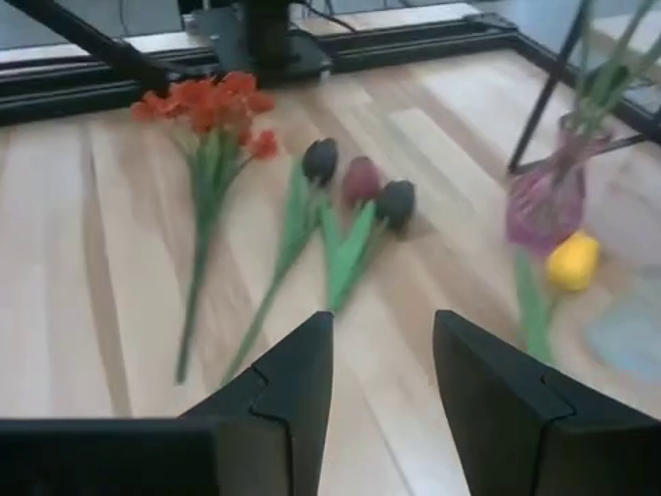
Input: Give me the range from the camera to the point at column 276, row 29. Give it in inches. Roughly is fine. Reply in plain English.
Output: Relative to the camera, the point at column 276, row 29 sits at a depth of 20 in.
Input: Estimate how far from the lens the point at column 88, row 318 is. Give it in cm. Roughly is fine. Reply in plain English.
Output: From where the picture was taken, the point at column 88, row 318 is about 31 cm away.
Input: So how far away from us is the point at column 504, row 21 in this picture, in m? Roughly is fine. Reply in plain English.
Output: The distance from the camera to the point at column 504, row 21 is 0.67 m.
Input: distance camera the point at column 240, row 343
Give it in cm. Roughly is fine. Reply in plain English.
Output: From the viewpoint of this photo, the point at column 240, row 343 is 30 cm away.
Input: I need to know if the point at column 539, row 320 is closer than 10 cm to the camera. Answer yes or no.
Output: no
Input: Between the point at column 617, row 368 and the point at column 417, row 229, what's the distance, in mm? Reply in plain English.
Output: The straight-line distance between the point at column 617, row 368 and the point at column 417, row 229 is 179 mm.
